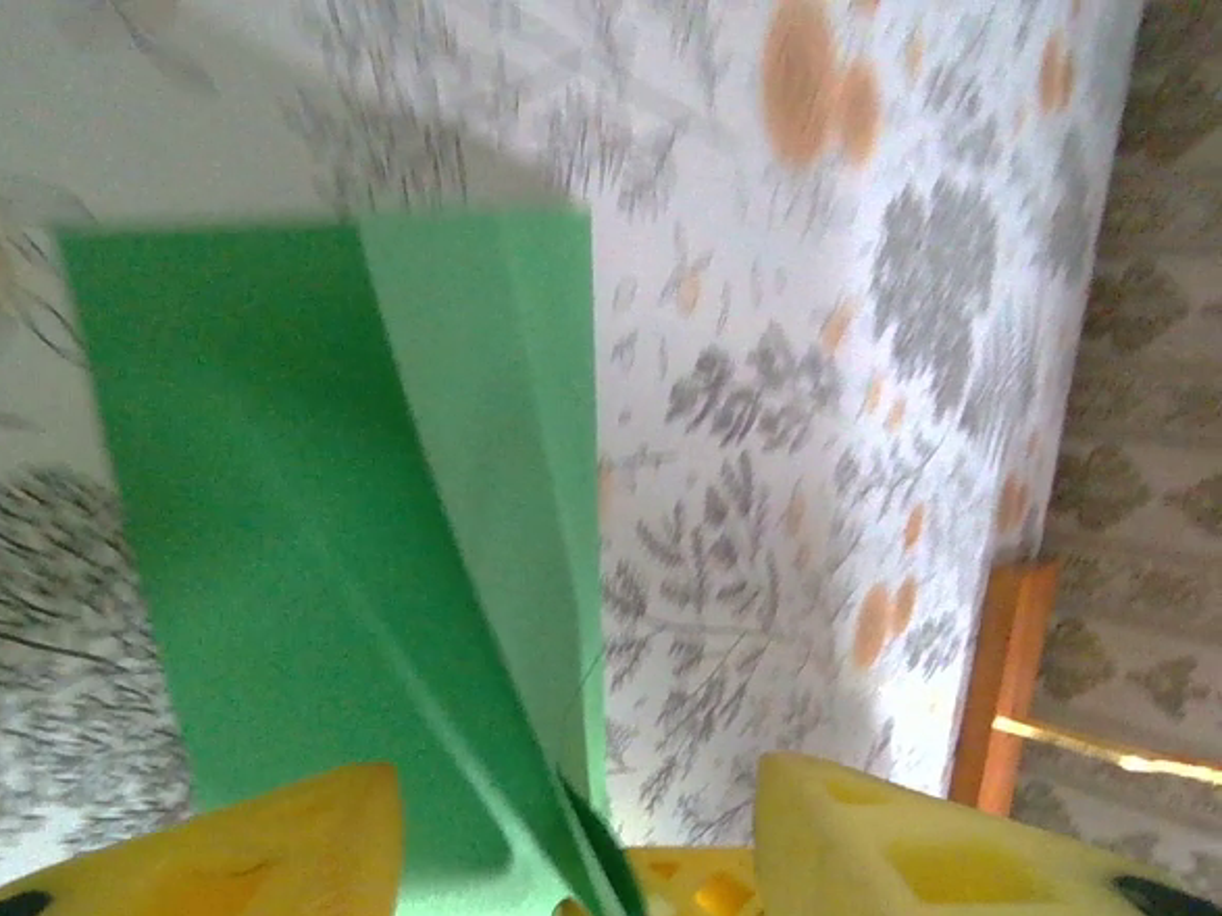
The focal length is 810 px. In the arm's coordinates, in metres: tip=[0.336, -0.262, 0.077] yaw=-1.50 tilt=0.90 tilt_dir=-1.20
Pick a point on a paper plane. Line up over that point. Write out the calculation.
Paper plane: pixel (350, 565)
Where the gripper would land: (290, 665)
Error right in the picture ≈ 0.012 m
Error up in the picture ≈ 0.014 m
Picture right, in the arm's axes = (cos(yaw), sin(yaw)) = (cos(-1.50), sin(-1.50)) = (0.071, -0.997)
Picture up, in the arm's axes = (-sin(yaw), cos(yaw)) = (0.997, 0.071)
Move = error right × picture right + error up × picture up = 0.012 × (0.071, -0.997) + 0.014 × (0.997, 0.071) = (0.015, -0.011) m
Target = tip + move = (0.336, -0.262) + (0.015, -0.011) = (0.351, -0.273) m
Distance to move = √(0.015² + (-0.011)²) = 0.019 m
Lined up before moving (within 0.02 m)? 0.019 < 0.02, so yes
